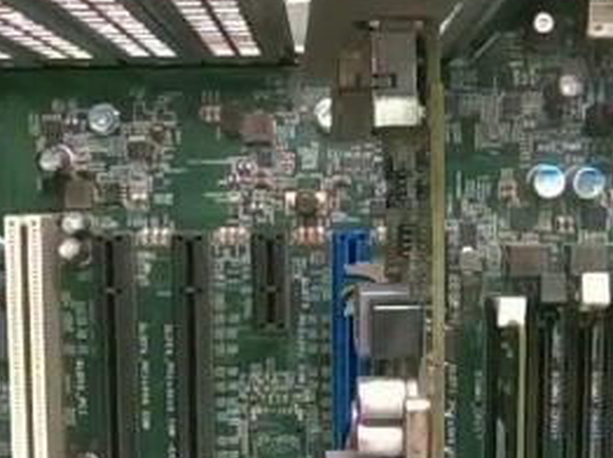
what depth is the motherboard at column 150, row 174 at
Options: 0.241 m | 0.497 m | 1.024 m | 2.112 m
0.241 m
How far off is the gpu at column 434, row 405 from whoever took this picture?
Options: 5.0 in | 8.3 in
5.0 in
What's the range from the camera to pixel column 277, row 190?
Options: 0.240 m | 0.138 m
0.240 m
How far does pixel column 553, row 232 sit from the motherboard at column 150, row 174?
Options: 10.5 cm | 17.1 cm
10.5 cm
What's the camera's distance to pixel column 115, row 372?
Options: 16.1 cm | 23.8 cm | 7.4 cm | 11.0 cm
23.8 cm
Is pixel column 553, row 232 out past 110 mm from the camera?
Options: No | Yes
Yes
